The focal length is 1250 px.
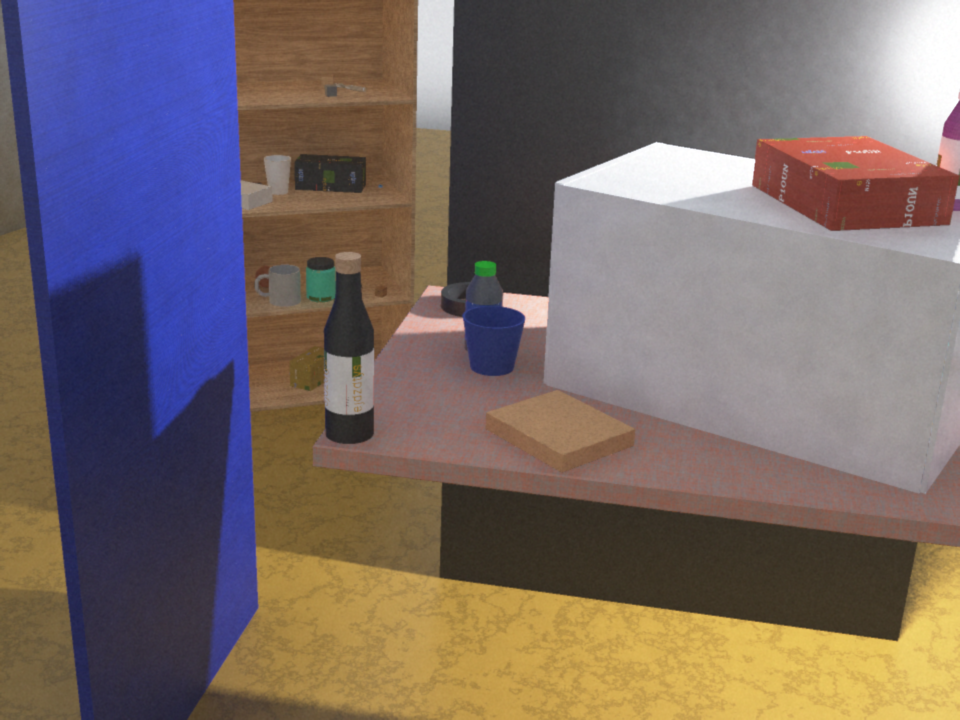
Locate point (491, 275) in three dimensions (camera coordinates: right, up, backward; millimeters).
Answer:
(16, 120, -1768)

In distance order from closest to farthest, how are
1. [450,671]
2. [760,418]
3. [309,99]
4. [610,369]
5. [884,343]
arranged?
[884,343] → [760,418] → [610,369] → [450,671] → [309,99]

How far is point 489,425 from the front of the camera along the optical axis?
156.6cm

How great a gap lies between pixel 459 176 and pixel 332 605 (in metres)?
0.864

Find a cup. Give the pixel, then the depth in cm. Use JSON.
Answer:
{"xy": [493, 338], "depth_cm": 169.7}

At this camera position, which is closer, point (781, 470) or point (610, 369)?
point (781, 470)

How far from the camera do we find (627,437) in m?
1.532

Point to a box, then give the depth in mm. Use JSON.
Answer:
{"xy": [854, 183], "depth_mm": 1428}

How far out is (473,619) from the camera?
2389mm

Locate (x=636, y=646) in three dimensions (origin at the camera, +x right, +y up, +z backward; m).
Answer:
(0.291, -0.533, -2.327)

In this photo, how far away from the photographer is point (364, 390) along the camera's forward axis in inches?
59.26

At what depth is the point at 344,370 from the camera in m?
1.486

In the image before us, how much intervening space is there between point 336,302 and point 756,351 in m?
0.510

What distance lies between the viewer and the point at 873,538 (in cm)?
229.9

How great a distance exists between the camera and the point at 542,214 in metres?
2.188

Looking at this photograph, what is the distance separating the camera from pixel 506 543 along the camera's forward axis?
2.456 metres

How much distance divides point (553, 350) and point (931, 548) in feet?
4.577

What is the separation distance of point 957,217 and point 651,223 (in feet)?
1.211

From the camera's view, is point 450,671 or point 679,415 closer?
point 679,415
